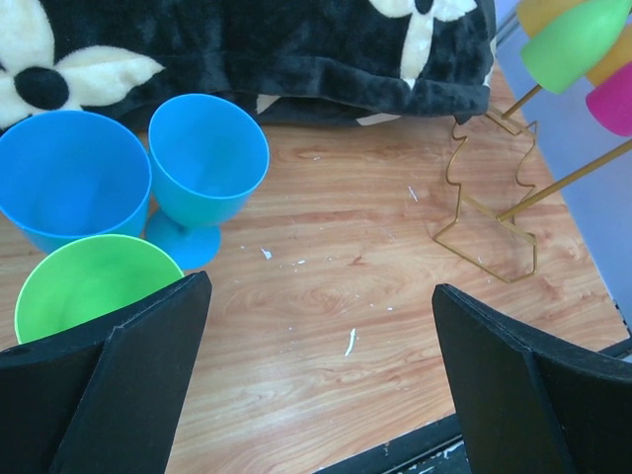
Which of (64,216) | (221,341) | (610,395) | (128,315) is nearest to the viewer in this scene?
(610,395)

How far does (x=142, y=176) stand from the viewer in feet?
0.827

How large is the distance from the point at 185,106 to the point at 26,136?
99 millimetres

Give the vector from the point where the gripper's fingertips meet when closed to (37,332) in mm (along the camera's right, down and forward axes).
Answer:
(-150, 30, 52)

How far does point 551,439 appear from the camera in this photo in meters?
0.072

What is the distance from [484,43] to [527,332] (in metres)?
0.459

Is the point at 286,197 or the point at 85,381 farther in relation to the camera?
the point at 286,197

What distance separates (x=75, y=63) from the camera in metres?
0.273

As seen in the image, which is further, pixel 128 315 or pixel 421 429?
pixel 421 429

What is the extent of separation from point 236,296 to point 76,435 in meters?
0.333

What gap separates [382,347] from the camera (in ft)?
1.482

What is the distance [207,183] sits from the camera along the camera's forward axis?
1.139ft

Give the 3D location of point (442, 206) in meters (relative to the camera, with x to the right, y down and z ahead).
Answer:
(0.184, -0.051, 0.587)

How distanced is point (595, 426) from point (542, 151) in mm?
937

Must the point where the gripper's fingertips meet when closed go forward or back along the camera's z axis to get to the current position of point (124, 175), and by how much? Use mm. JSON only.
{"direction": "forward", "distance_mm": 123}

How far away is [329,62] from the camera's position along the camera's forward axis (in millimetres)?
384

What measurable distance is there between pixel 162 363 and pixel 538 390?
0.094m

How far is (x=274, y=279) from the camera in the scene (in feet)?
1.398

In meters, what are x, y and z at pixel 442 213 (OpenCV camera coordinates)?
(0.182, -0.040, 0.582)

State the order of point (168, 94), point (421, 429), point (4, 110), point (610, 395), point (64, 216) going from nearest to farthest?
point (610, 395) → point (4, 110) → point (64, 216) → point (168, 94) → point (421, 429)

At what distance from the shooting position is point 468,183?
0.637 meters

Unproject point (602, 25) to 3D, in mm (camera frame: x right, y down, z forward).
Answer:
(321, -246, 436)

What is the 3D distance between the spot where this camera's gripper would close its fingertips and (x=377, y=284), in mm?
342

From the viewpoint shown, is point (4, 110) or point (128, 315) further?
point (4, 110)

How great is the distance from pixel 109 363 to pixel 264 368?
32.1 centimetres

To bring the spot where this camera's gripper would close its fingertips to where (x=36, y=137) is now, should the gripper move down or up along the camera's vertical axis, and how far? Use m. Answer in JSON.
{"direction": "up", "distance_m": 0.081}

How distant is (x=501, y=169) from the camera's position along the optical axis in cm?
69.2
